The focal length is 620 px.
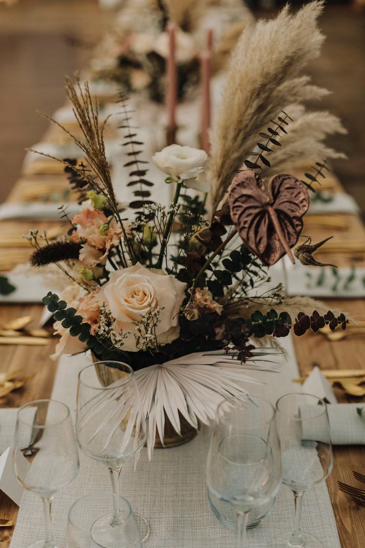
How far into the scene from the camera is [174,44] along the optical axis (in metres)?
1.97

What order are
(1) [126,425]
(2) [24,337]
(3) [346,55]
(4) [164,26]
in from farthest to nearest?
(3) [346,55], (4) [164,26], (2) [24,337], (1) [126,425]

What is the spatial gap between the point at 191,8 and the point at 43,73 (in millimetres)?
3471

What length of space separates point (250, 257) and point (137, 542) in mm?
446

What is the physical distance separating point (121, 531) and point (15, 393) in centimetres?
48

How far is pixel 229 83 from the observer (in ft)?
3.10

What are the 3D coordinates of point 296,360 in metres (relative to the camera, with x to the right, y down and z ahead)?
(0.25, 0.19, 1.34)

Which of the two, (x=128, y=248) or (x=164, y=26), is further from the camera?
(x=164, y=26)

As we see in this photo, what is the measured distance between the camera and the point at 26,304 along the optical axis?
1.57 meters

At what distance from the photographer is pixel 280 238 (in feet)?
2.48

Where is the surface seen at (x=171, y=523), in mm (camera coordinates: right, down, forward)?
(-16, 375, 926)

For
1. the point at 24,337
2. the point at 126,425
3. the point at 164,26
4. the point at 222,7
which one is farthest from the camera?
the point at 222,7

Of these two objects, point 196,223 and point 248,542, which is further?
point 196,223

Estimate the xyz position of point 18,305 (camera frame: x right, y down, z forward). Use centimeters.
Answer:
(-42, 8, 157)

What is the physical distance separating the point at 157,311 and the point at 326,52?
6470 millimetres

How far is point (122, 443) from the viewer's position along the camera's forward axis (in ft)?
2.73

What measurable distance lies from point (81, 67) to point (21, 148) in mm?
1643

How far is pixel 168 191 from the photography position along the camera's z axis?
2.08 m

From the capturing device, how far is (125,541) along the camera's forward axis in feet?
2.75

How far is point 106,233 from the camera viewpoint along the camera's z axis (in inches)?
38.0

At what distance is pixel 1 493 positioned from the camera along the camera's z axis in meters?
1.00

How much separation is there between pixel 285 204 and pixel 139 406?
0.34 metres
